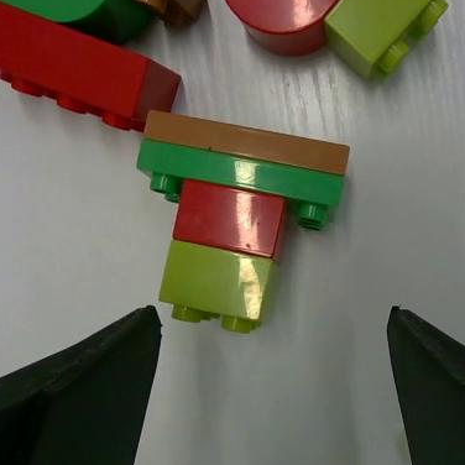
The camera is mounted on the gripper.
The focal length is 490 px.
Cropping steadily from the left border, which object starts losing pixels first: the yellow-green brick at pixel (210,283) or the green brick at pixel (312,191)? the yellow-green brick
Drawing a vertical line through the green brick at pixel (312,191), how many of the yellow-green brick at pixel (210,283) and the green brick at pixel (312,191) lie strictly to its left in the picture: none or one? one
